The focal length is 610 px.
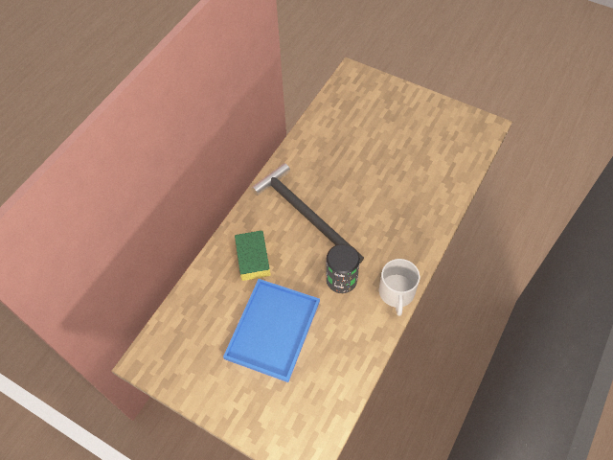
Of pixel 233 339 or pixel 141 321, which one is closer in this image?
pixel 233 339

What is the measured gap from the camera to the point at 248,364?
1.324 m

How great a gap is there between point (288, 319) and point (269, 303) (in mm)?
60

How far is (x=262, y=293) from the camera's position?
142.3cm

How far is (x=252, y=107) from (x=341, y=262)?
31.85 inches

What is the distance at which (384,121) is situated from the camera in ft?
5.521

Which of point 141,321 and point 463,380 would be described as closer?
point 141,321

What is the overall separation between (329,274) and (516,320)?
0.934 metres

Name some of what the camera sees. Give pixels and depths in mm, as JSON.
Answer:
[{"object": "tray", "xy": [272, 330], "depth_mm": 1377}, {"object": "can", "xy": [342, 268], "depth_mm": 1332}, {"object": "sponge", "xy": [252, 255], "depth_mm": 1434}, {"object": "hammer", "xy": [297, 203], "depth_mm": 1522}]

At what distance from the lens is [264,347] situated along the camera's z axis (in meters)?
1.357

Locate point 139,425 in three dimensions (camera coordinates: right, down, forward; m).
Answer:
(-0.595, 0.697, 2.178)

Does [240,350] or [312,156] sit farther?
[312,156]

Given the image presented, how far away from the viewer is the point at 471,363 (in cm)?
226.9

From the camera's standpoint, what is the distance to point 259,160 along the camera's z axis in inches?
86.18

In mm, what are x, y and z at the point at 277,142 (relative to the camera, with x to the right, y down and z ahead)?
(-108, -324, 2268)

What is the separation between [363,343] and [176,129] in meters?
0.740

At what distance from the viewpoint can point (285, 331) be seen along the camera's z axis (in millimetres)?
1375

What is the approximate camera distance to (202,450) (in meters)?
2.130
